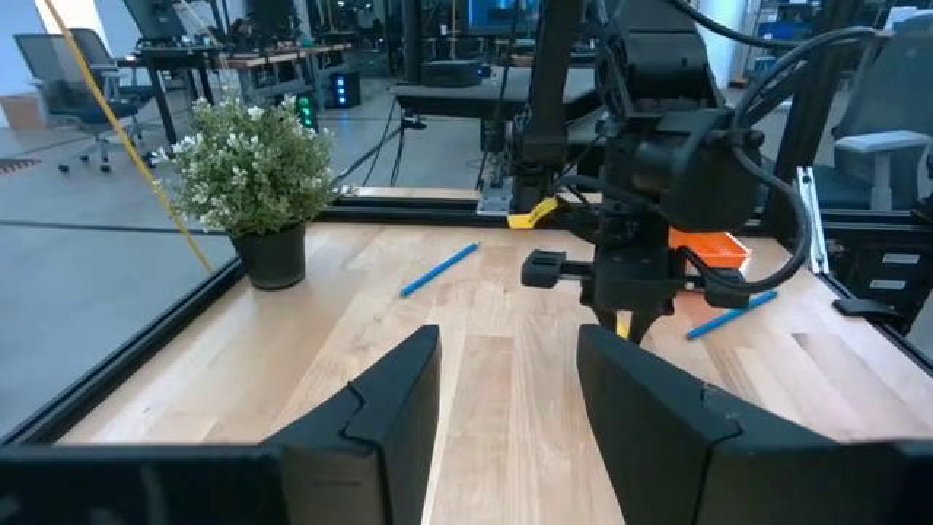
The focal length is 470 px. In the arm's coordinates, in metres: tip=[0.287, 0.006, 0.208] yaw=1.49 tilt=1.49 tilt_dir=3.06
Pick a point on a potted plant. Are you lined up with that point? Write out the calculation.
Potted plant: at (251, 187)
Going straight down, the gripper lands: below the image
Error right in the image ~ -0.232 m
Error up in the image ~ 0.372 m
Image right, in the arm's axes = (cos(yaw), sin(yaw)) = (cos(1.49), sin(1.49)) = (0.081, 0.997)
Image up, in the arm's axes = (-sin(yaw), cos(yaw)) = (-0.997, 0.081)
Move = error right * image right + error up * image up = -0.232 * (0.081, 0.997) + 0.372 * (-0.997, 0.081) = (-0.390, -0.201) m
New position = tip + move = (0.287, 0.006) + (-0.390, -0.201) = (-0.103, -0.195) m
Length of the move = sqrt((-0.390)**2 + (-0.201)**2) = 0.439 m
Lined up (within 0.02 m)? 0.439 >= 0.02, so no
